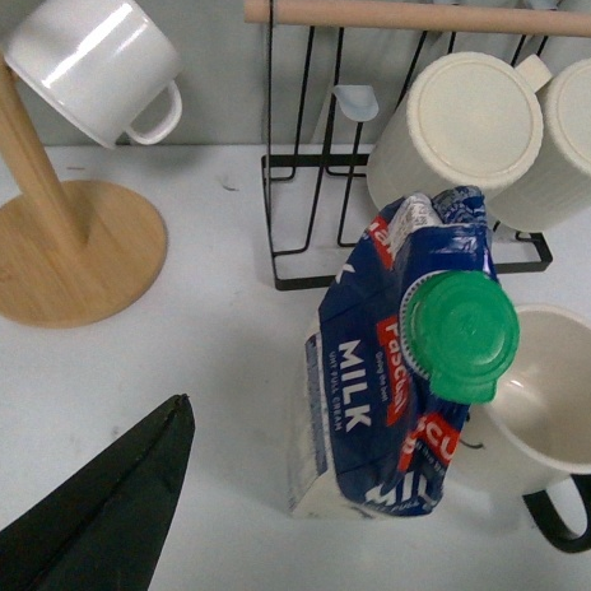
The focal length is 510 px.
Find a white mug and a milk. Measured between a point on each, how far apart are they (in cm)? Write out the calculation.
White mug: at (97, 56), depth ~ 24.9 cm
Milk: at (377, 406), depth ~ 19.1 cm
Difference in the image plane ~ 20.9 cm
Depth difference = 24.9 - 19.1 = 5.8 cm
Straight-line distance = sqrt(difference in the image plane**2 + depth difference**2) = sqrt(20.9**2 + 5.8**2) = 21.7 cm
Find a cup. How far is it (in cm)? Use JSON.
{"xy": [568, 392], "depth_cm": 32.1}
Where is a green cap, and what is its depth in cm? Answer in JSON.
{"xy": [459, 335], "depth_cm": 13.8}
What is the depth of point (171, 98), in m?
0.311
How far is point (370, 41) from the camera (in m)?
0.335
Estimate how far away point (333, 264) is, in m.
0.384
